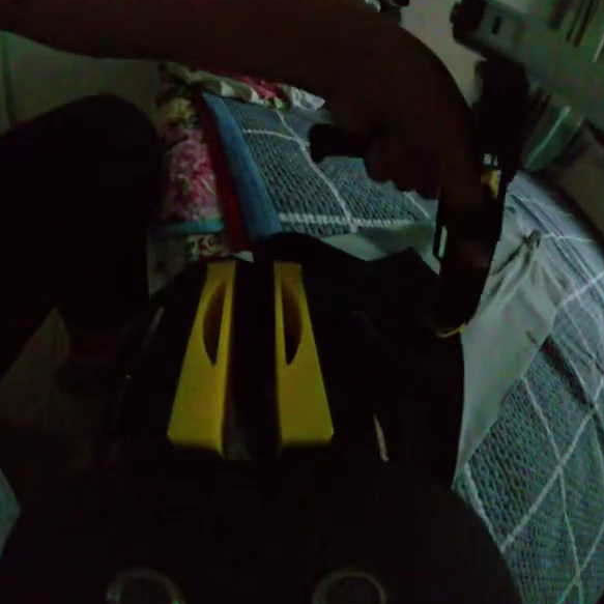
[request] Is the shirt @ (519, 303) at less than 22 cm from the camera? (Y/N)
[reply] N
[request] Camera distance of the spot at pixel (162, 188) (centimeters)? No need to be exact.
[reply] 36 cm
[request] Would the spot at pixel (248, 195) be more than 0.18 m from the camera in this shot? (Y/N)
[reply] Y
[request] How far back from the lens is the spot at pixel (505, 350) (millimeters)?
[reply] 377 mm
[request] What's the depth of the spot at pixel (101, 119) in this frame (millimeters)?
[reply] 246 mm
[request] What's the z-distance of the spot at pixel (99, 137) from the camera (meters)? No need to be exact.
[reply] 0.24 m
